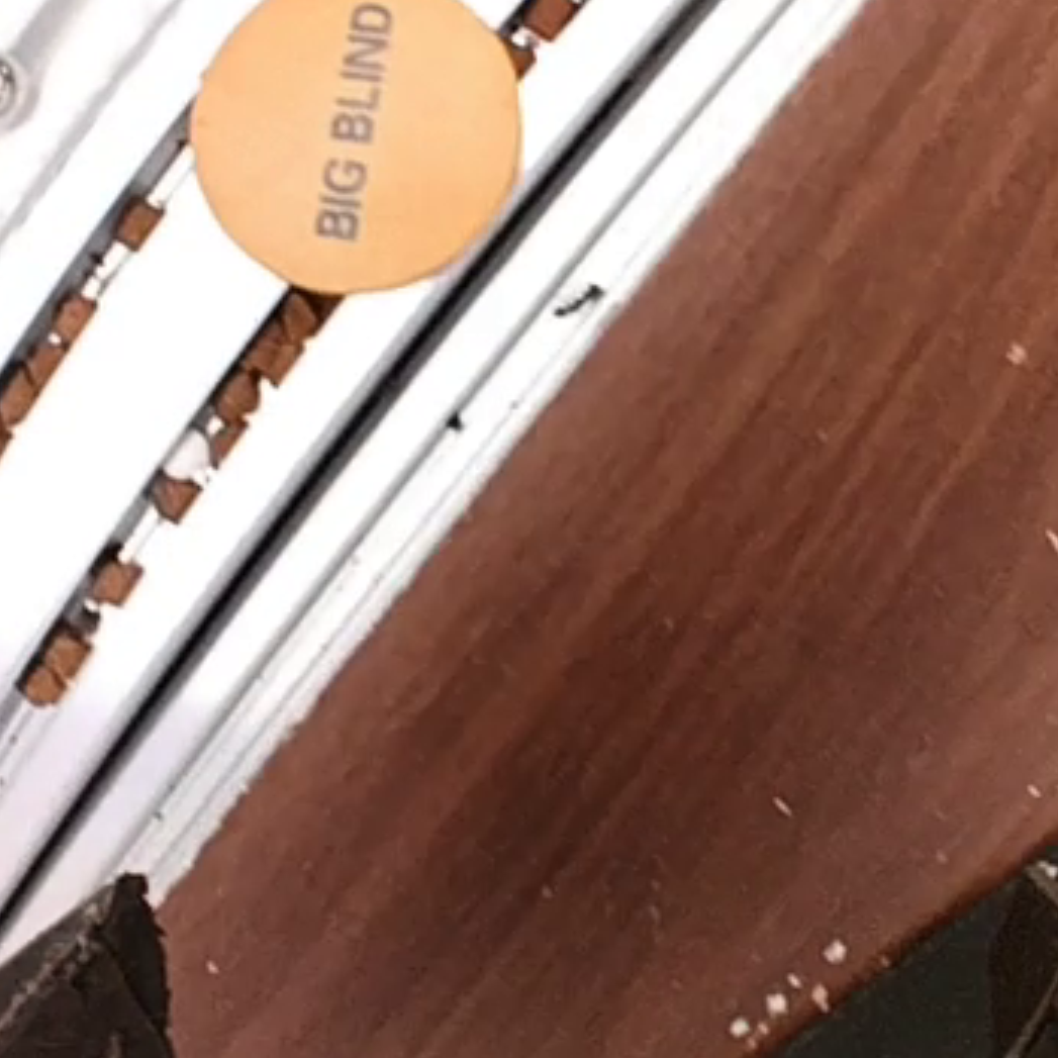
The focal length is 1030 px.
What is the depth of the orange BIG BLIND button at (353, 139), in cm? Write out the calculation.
Real size ≈ 4.7 cm
Edges: (261, 262), (458, 0)
Size in the image = √((458 - 261)² + (262 - 0)²) = 328 px
Depth = focal length · real size / size in the image = 1030 · 4.7 / 328 = 14.8 cm
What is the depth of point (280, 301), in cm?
14.8
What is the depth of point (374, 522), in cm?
15.1
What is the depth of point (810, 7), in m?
0.15
